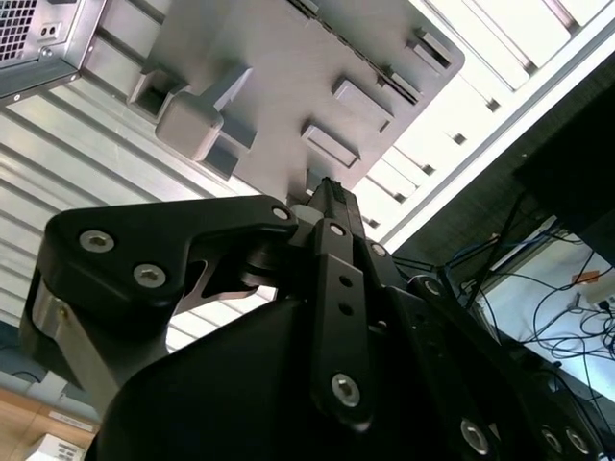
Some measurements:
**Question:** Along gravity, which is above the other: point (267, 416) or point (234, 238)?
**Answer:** point (267, 416)

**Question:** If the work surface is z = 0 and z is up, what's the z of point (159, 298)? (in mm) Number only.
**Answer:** 288

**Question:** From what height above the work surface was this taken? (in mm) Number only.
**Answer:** 340

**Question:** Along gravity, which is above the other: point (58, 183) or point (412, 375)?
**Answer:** point (412, 375)

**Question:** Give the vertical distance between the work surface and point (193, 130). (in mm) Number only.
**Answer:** 139

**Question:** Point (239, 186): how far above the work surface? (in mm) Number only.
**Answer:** 0

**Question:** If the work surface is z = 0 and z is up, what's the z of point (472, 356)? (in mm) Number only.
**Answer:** 279

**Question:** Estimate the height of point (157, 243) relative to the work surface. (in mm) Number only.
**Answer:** 273

